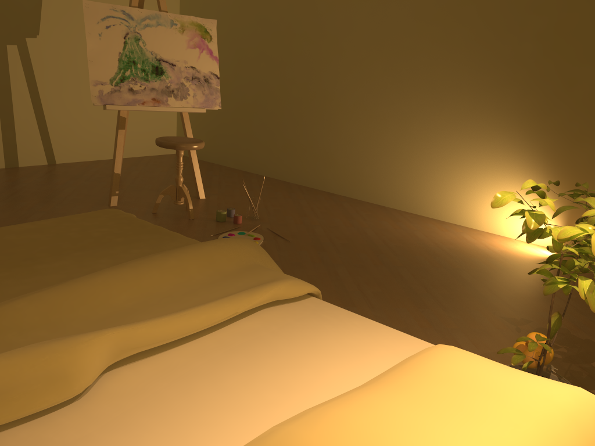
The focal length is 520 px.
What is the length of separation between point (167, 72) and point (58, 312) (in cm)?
304

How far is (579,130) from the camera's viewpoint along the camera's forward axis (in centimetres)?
364

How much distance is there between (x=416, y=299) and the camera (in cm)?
274

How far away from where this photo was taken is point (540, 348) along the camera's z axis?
153cm

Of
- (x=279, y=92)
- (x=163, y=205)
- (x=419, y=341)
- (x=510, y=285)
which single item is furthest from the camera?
(x=279, y=92)

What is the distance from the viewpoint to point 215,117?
19.0 feet

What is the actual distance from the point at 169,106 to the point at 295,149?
5.03ft

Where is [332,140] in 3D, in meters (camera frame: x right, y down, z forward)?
(0.33, -0.79, 4.90)

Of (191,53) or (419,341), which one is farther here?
(191,53)

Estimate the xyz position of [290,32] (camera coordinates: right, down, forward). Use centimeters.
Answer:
(-7, -184, 498)

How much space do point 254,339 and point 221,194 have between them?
321 cm

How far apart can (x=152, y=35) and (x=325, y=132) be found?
5.90 feet

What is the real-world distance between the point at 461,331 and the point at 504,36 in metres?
2.49

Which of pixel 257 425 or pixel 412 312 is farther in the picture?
pixel 412 312

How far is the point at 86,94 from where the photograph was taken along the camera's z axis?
5197mm

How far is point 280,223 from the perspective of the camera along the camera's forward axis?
3859mm

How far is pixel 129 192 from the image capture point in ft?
14.1

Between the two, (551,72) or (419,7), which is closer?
(551,72)

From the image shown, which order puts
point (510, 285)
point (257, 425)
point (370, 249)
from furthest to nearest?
point (370, 249)
point (510, 285)
point (257, 425)

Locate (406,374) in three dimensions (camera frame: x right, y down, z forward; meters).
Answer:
(0.22, 0.31, 1.05)

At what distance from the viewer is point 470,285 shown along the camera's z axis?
9.86ft

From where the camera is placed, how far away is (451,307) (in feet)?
8.79

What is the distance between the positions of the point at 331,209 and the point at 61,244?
2769 mm
